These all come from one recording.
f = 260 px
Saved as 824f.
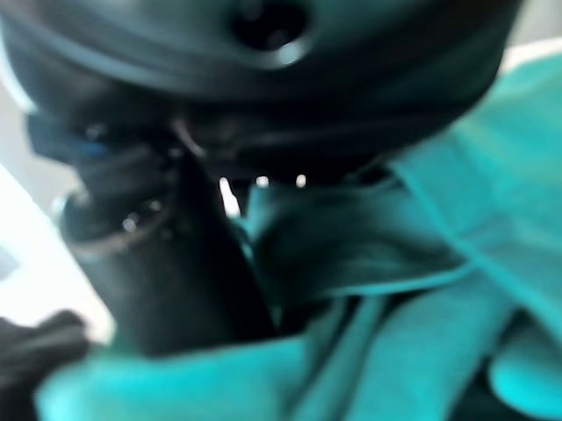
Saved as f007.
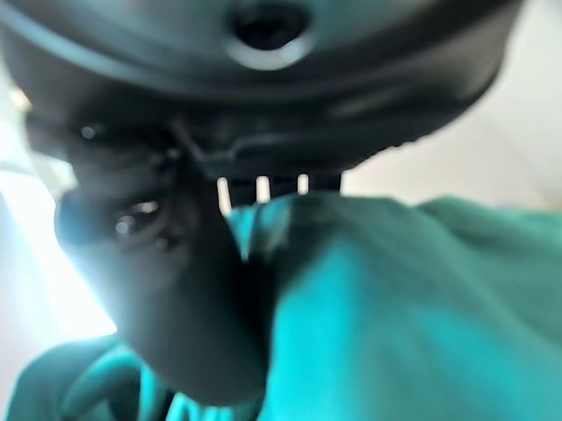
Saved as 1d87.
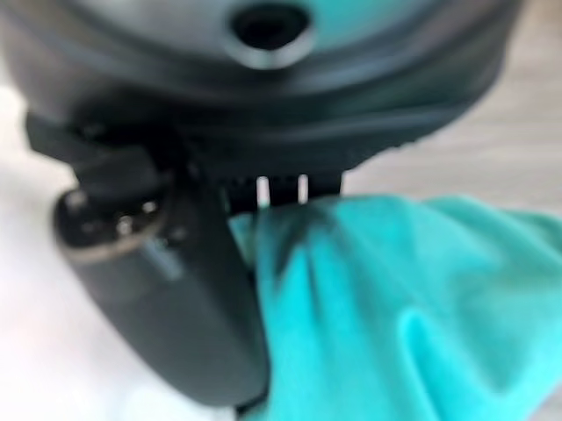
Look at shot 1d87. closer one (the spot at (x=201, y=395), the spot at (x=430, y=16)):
the spot at (x=430, y=16)
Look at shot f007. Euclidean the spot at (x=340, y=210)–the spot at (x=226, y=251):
1.5 inches
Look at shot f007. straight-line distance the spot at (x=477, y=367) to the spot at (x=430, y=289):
0.7 inches
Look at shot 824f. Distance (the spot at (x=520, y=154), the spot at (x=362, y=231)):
3.6 inches
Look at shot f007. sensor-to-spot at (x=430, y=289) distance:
2.7 inches
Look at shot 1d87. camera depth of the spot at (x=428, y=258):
3.0 inches
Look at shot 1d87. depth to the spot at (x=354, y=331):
2.6 inches
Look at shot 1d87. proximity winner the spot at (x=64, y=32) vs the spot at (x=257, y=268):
the spot at (x=64, y=32)
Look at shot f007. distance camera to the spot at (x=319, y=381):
2.3 inches
